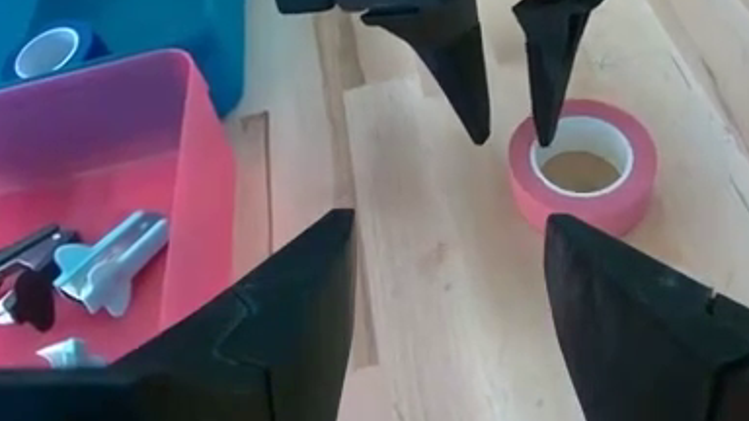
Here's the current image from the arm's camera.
**Question:** If x were measured leftward from the right edge, which of the pink bin seen at (203, 193) and the image centre would have the higher x, the object or the centre?
**Answer:** The object.

**Question:** After exchanging the two side halves of this picture, would the right half contain the part of the pink bin seen at (203, 193)?
**Answer:** Yes.

**Question:** For the quickest grab of the tape roll seen at (584, 168), should the gripper parked at the right or left edge of the picture be used?
**Answer:** Right.

